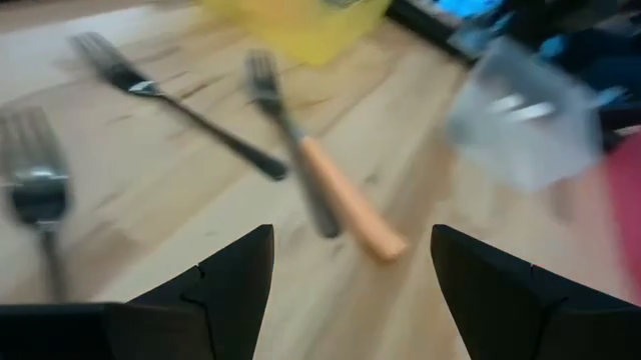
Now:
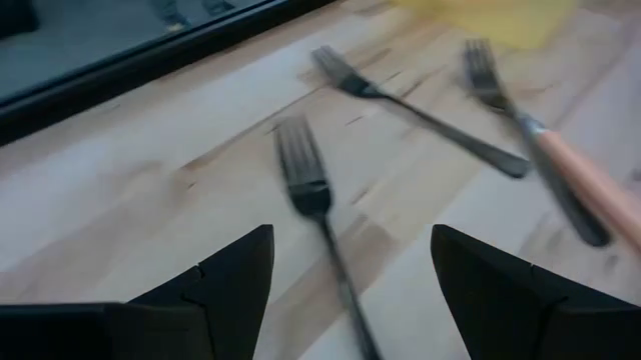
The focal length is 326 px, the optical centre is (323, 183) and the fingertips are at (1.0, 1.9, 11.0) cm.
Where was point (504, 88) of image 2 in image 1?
[283, 98]
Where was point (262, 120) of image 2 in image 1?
out of view
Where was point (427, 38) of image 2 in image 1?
[223, 41]
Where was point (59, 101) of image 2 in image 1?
out of view
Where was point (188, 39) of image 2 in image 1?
out of view
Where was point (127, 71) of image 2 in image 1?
out of view
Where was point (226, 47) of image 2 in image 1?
out of view
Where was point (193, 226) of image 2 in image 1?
out of view
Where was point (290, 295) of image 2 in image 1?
out of view
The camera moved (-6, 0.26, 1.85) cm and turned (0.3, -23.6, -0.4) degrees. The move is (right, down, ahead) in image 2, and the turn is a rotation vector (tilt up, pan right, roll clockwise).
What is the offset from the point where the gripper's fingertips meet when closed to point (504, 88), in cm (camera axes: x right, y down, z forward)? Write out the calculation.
Match in image 1: (283, 98)
Lens distortion: small
Without the rotation = (283, 98) rotated by (-0.3, 23.6, 0.4) degrees = (421, 97)
Parallax in x = 421 - 504 = -83 px
Pixels from centre = 421 - 323 = 98 px
Depth = (focal length · move right - pixels from centre · move ahead) / parallax = (326 · (-6) - 98 · 1.85) / (-83) = (-1956 - 181.3) / (-83) = -2137.3 / (-83) = 25.8 cm
Right of the camera ≈ 14.5 cm
Down from the camera ≈ -7.6 cm
Offset = (right, down, depth) - fingertips = (14.5, -7.6, 25.8) - (1.0, 1.9, 11.0) = (13.5, -9.5, 14.8) cm
Between the fingers? no
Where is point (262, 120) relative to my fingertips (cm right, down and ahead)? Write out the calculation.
Match in image 1: out of view, so can't triangulate
Estimated depth ≈ 22.9 cm
Right of the camera = (x - centre x) · depth / focal length = (262 - 323) · 22.9 / 326 = -4.3 cm
Down from the camera = (y - centre y) · depth / focal length = (120 - 183) · 22.9 / 326 = -4.4 cm
Offset = (right, down, depth) - fingertips = (-4.3, -4.4, 22.9) - (1.0, 1.9, 11.0) = (-5.3, -6.3, 11.9) cm
Between the fingers? no
